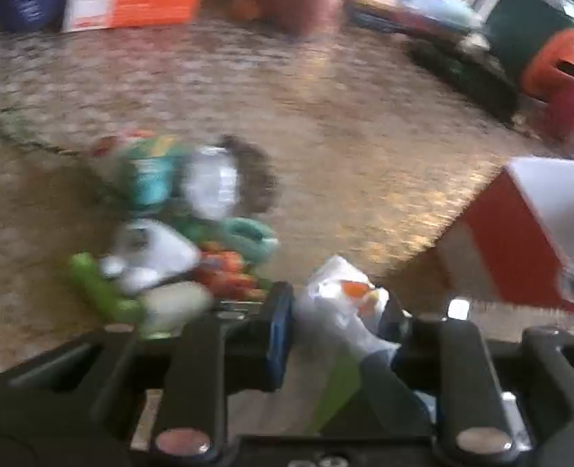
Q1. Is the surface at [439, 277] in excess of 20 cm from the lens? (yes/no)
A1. Yes

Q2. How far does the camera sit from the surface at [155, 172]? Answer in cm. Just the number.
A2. 30.4

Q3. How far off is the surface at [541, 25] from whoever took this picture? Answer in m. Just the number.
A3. 0.567

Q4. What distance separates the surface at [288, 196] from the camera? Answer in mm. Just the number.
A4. 394

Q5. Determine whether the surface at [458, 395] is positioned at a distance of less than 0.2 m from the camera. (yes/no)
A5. Yes

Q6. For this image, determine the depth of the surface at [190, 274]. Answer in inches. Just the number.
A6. 12.1

